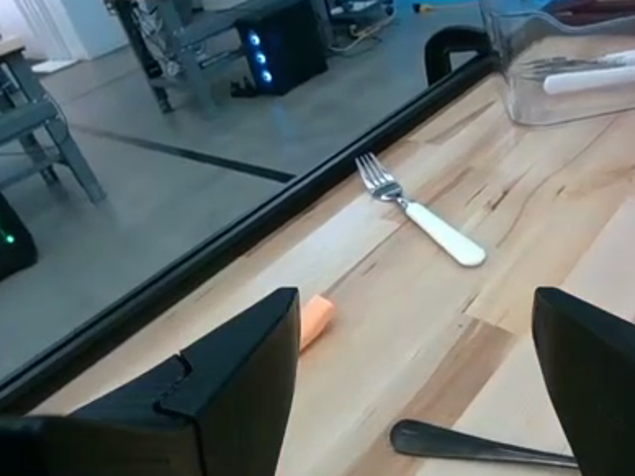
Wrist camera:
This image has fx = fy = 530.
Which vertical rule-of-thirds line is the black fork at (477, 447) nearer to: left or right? right
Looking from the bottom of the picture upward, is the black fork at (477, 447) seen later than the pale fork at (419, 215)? no
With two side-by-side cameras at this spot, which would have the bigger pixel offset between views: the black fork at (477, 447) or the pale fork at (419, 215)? the black fork
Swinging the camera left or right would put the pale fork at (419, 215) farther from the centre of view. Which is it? left
